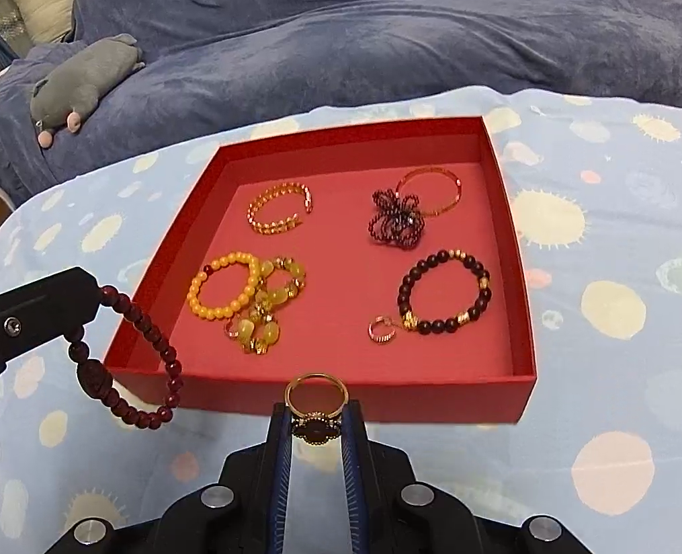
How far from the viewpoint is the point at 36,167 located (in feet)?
3.154

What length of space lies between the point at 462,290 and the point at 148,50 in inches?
57.68

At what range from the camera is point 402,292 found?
26.3 cm

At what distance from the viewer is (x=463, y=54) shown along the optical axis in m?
0.750

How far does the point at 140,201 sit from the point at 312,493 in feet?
1.271

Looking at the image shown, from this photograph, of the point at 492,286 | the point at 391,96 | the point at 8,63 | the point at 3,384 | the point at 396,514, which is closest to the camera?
the point at 396,514

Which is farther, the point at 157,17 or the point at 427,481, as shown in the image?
the point at 157,17

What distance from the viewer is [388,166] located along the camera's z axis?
0.362 m

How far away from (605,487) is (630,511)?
2.1 cm

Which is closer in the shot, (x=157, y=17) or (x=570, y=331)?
(x=570, y=331)

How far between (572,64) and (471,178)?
65.1cm

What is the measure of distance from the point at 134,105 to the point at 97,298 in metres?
1.014

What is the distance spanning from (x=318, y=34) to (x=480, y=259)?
820 millimetres

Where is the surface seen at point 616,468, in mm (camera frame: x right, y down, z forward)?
(144, 93, 163)

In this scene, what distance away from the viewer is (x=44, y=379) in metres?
0.289

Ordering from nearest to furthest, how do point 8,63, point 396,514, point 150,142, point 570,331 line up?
point 396,514, point 570,331, point 150,142, point 8,63

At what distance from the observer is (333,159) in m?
0.366

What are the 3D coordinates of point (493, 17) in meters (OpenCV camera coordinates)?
(0.347, -0.587, 0.761)

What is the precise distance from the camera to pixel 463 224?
299 millimetres

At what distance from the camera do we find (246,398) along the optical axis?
21.1 cm

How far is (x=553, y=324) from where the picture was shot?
0.747ft

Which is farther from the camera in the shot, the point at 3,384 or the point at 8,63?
the point at 8,63

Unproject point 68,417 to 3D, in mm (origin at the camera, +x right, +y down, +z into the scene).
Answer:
(-210, 105, 257)
